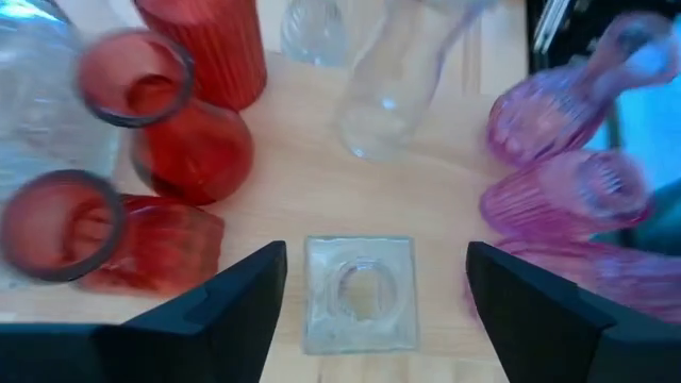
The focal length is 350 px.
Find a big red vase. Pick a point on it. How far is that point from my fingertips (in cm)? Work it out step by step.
Where the fingertips would meet: at (375, 255), depth ≈ 11.0 cm
Big red vase: at (193, 142), depth ≈ 16.8 cm
Forward = object depth − fingertip depth = 16.8 − 11.0 = 5.8 cm
Right of the fingertips ≈ -8.4 cm
Down from the fingertips ≈ -4.5 cm
Straight-line distance = √(forward² + right² + down²) = √(5.8² + (-8.4)² + (-4.5)²) = 11.2 cm
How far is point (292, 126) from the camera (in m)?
0.245
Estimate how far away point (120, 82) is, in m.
0.137
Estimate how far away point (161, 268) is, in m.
0.151
